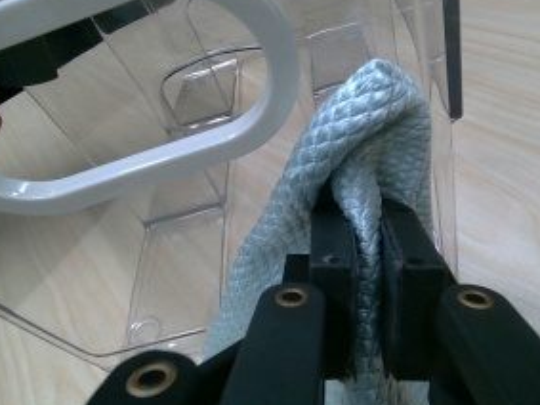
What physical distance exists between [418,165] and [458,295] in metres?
0.039

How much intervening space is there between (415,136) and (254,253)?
0.047 m

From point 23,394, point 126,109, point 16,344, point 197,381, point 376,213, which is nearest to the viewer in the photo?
point 197,381

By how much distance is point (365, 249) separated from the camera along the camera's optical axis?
0.087m

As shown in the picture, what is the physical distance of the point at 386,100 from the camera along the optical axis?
0.084m

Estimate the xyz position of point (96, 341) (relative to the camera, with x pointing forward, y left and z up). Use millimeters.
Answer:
(198, 78, -63)

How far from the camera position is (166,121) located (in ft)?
1.027

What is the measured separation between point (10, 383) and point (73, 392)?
0.123 ft

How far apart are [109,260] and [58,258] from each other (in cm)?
3.8

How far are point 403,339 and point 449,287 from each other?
13 mm

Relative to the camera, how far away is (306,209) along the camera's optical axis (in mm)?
94

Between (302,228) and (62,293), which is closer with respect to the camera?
(302,228)

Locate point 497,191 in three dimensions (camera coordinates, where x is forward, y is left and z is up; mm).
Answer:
(171, -99, 5)

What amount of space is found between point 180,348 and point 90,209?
0.426ft

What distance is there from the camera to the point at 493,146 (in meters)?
0.189

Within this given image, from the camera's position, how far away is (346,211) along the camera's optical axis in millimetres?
91

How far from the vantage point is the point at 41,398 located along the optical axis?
18.8 centimetres

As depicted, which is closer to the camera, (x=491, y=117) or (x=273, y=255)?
(x=273, y=255)

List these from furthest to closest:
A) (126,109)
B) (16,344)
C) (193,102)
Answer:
1. (126,109)
2. (193,102)
3. (16,344)

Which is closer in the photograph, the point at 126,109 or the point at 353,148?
the point at 353,148

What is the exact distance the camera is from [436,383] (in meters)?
0.067

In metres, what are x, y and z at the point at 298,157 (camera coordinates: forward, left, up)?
(0.091, -0.007, 0.010)

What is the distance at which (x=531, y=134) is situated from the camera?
0.185 metres
